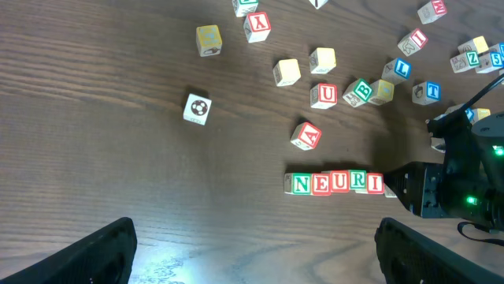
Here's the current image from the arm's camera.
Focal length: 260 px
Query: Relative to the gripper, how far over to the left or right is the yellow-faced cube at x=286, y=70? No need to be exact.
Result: Right by 5 cm.
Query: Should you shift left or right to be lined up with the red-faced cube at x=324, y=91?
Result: Right.
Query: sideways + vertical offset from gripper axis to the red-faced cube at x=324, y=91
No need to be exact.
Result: Right by 11 cm and down by 3 cm.
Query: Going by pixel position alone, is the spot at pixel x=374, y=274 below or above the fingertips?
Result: Below.
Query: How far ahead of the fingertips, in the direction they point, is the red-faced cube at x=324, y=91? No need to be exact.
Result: 31 cm.
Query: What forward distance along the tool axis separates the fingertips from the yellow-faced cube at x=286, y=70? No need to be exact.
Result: 31 cm.
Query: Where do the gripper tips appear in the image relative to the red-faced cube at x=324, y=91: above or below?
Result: Below.
